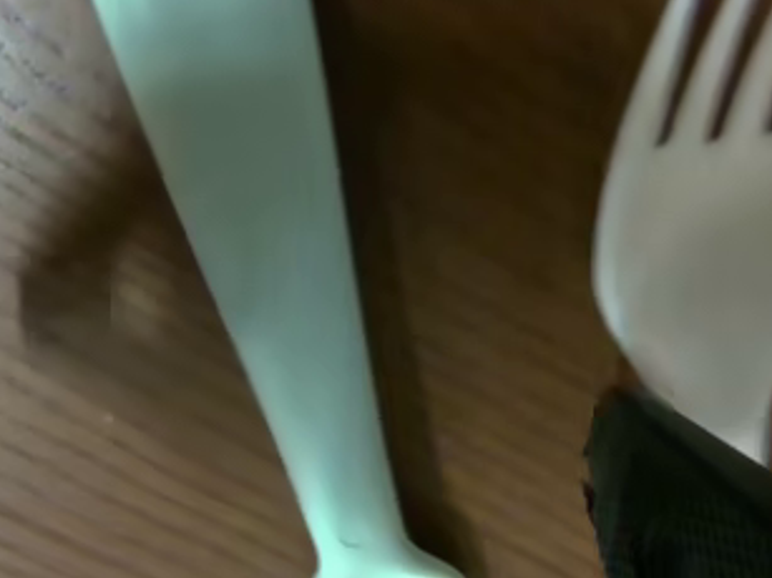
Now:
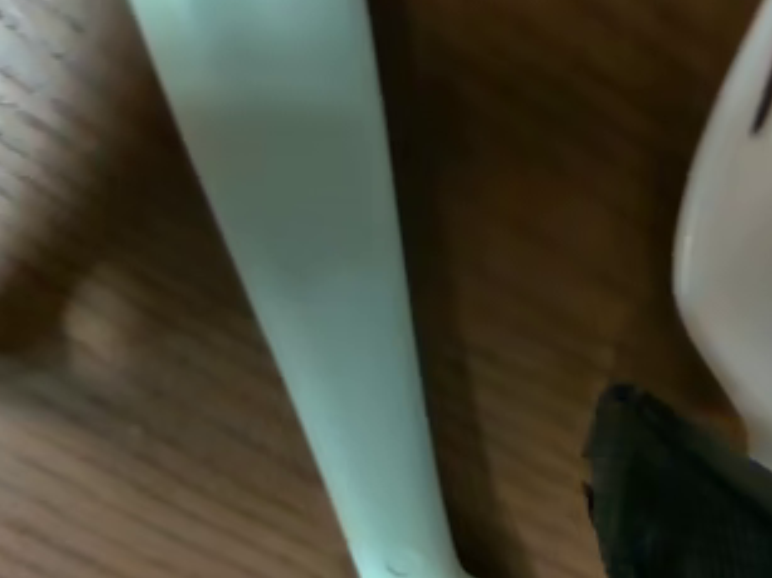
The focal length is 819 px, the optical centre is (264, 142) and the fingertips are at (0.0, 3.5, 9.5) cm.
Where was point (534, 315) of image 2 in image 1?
[470, 309]
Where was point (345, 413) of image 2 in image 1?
[300, 397]
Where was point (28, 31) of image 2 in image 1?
[12, 53]
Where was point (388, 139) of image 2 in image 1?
[336, 147]
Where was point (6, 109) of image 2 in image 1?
out of view
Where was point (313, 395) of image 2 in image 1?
[274, 380]
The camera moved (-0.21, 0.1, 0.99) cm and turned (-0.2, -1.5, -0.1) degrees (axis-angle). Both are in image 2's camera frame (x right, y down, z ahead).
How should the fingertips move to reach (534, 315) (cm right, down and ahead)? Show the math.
Match in image 1: (470, 309)
Lens distortion: small
Without the rotation = (470, 309) rotated by (0.2, 1.5, 0.1) degrees = (493, 308)
Parallax in x = 493 - 534 = -41 px
Pixels from centre = 493 - 264 = 229 px
Depth = (focal length · move right - pixels from centre · move ahead) / parallax = (819 · (-0.21) - 229 · 0.99) / (-41) = (-171.99 - 226.71) / (-41) = -398.7 / (-41) = 9.7 cm
Right of the camera = (x - centre x) · depth / focal length = (534 - 264) · 9.7 / 819 = 3.2 cm
Down from the camera = (y - centre y) · depth / focal length = (315 - 142) · 9.7 / 819 = 2.0 cm
From the fingertips = (right, down, depth) - fingertips = (3.2, 2.0, 9.7) - (0.0, 3.5, 9.5) = (3.2, -1.5, 0.2) cm
Between the fingers? maybe
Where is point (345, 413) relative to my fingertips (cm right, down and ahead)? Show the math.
Match in image 1: (300, 397)
Lens distortion: small
Without the rotation = (300, 397) rotated by (0.2, 1.5, 0.1) degrees = (321, 394)
Parallax in x = 321 - 345 = -24 px
Pixels from centre = 321 - 264 = 57 px
Depth = (focal length · move right - pixels from centre · move ahead) / parallax = (819 · (-0.21) - 57 · 0.99) / (-24) = (-171.99 - 56.43) / (-24) = -228.42 / (-24) = 9.5 cm
Right of the camera = (x - centre x) · depth / focal length = (345 - 264) · 9.5 / 819 = 0.9 cm
Down from the camera = (y - centre y) · depth / focal length = (413 - 142) · 9.5 / 819 = 3.1 cm
From the fingertips = (right, down, depth) - fingertips = (0.9, 3.1, 9.5) - (0.0, 3.5, 9.5) = (0.9, -0.4, 0.0) cm
Between the fingers? yes
